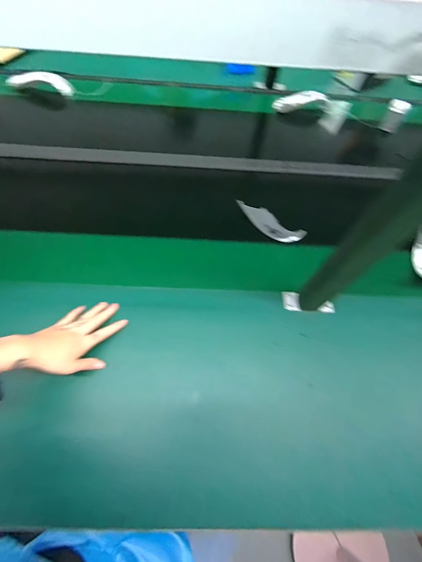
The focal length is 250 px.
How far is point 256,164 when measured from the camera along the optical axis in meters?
0.763

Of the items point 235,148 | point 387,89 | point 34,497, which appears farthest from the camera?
point 235,148

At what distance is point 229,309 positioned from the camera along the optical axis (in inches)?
25.15

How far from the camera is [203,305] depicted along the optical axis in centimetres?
66.7

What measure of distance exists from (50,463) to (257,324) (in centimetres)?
54.0

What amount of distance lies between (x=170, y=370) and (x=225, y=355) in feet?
0.498

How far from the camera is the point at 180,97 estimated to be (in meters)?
1.219

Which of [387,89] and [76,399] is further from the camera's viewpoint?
[387,89]

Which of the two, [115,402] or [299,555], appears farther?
[299,555]

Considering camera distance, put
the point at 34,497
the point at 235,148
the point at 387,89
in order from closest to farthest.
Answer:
the point at 34,497 < the point at 387,89 < the point at 235,148

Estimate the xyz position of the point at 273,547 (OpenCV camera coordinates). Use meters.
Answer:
(0.251, 1.073, 1.002)

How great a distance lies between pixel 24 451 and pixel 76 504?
163mm

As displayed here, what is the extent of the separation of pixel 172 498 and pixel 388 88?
4.927 ft

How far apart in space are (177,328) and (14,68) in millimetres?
1255

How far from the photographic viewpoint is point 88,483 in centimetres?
54.9

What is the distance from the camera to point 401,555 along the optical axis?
1.062m

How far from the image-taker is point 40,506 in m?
0.508

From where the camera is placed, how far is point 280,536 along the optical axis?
99.2 cm

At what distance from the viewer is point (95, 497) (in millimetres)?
547

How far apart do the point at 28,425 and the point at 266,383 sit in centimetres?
50.5

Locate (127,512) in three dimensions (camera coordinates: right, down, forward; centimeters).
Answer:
(-18.3, 51.2, 55.0)

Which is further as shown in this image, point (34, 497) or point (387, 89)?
point (387, 89)

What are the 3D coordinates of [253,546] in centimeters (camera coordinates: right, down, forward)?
(18.1, 112.6, 105.5)
